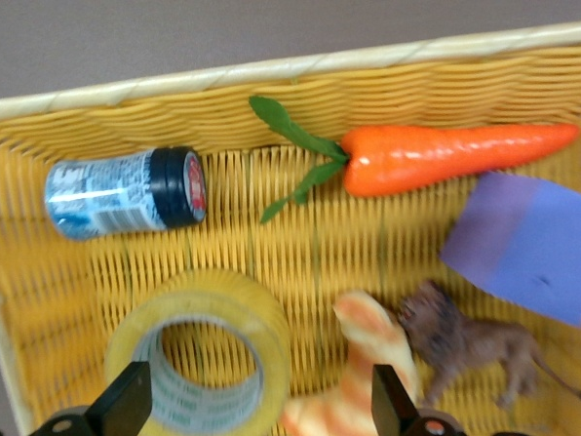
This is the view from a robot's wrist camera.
Q1. If I tell the robot to shift its gripper leftward in the camera frame, will that help it reach the tape @ (195,419)?
A1. yes

Q2. Is the right half of the image free of the part of the yellow basket @ (55,295)?
A2. yes

